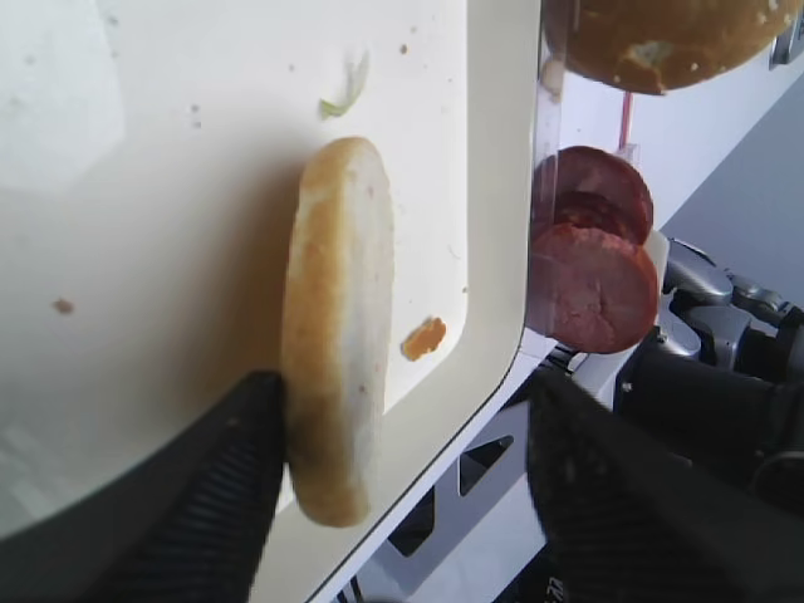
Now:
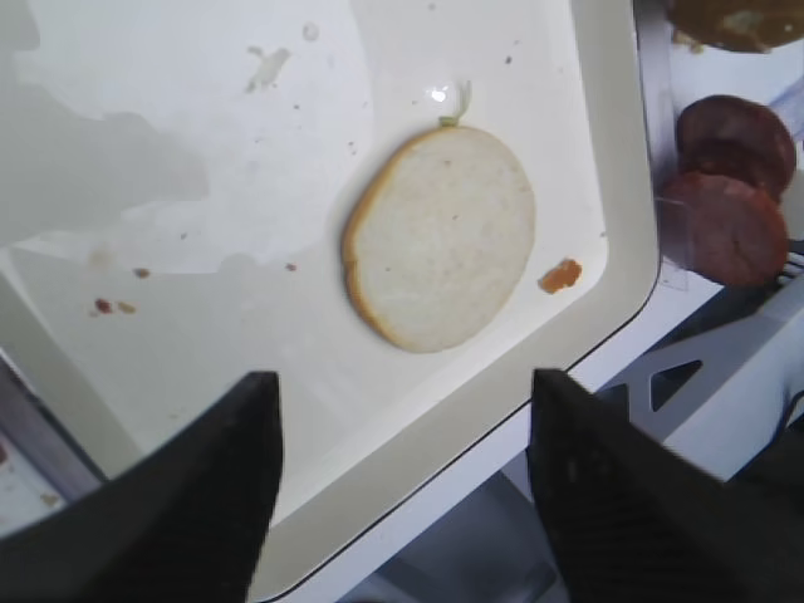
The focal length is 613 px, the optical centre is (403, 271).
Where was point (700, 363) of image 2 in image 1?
[510, 439]
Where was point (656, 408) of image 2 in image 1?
[463, 494]
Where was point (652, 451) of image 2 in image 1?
on the gripper
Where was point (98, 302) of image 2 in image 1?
out of view
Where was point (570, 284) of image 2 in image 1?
[433, 348]
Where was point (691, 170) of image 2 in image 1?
[560, 222]
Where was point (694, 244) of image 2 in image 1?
[558, 305]
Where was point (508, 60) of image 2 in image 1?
[403, 50]
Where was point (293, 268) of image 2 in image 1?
[65, 307]
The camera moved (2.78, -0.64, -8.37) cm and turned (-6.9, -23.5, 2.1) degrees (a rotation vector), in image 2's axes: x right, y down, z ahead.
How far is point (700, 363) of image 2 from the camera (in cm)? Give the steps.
Same point in image 1: (510, 439)
Lens distortion: small
With the camera's turn undone = (510, 439) rotated by (6.9, 23.5, -2.1) degrees = (806, 374)
Parallax in x = 806 − 700 = 106 px
Pixels from centre = 806 − 403 = 403 px
Depth = (focal length × move right − pixels from centre × move ahead) ÷ parallax = (613 × 2.78 − 403 × (-8.37)) ÷ 106 = (1704.14 − (-3373.11)) ÷ 106 = 5077.25 ÷ 106 = 47.9 cm
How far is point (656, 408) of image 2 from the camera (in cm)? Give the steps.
Same point in image 1: (463, 494)
Lens distortion: small
With the camera's turn undone = (463, 494) rotated by (6.9, 23.5, -2.1) degrees = (744, 430)
Parallax in x = 744 − 656 = 88 px
Pixels from centre = 744 − 403 = 341 px
Depth = (focal length × move right − pixels from centre × move ahead) ÷ parallax = (613 × 2.78 − 341 × (-8.37)) ÷ 88 = (1704.14 − (-2854.17)) ÷ 88 = 4558.31 ÷ 88 = 51.8 cm
